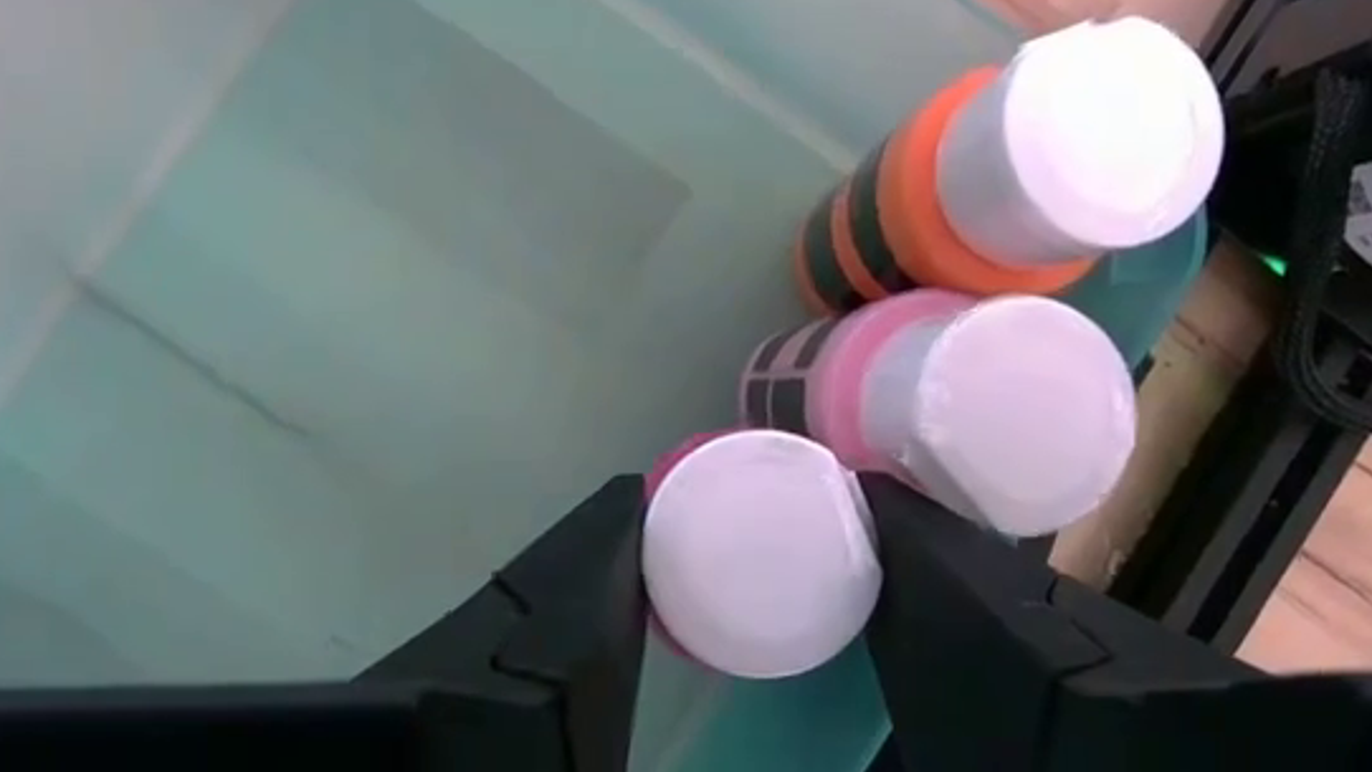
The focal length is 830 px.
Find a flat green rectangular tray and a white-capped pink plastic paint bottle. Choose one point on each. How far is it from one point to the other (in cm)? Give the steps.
Flat green rectangular tray: at (264, 307), depth ~ 18.0 cm
White-capped pink plastic paint bottle: at (760, 555), depth ~ 8.9 cm
Offset across the image ~ 10.7 cm
Depth offset = 18.0 - 8.9 = 9.1 cm
Straight-line distance = sqrt(offset across the image**2 + depth offset**2) = sqrt(10.7**2 + 9.1**2) = 14.0 cm
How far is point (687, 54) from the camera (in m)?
0.188
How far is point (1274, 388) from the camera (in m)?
0.189
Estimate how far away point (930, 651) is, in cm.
8.0
